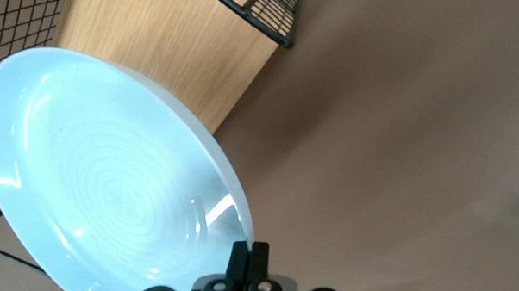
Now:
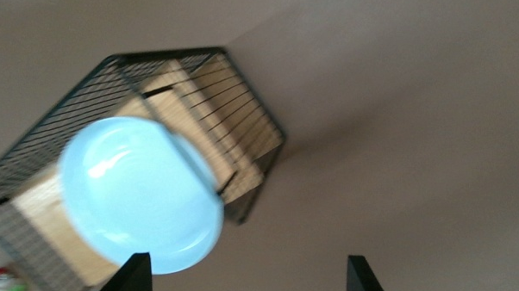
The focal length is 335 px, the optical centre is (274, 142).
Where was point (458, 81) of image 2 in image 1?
out of view
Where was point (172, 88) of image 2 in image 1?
out of view
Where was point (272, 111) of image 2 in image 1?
out of view
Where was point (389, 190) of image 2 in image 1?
[454, 6]
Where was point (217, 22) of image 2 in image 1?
out of view
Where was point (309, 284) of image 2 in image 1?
[382, 157]
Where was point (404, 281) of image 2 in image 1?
[495, 115]
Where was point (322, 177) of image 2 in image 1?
[364, 21]
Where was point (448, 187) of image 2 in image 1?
out of view
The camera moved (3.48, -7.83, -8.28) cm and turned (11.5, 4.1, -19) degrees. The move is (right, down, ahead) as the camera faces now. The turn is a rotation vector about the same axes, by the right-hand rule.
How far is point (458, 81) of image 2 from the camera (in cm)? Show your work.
Match in image 1: out of view, so can't triangulate
Estimated depth ~ 42.9 cm
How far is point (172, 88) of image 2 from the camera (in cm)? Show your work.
Match in image 1: out of view, so can't triangulate
Estimated depth ~ 33.0 cm
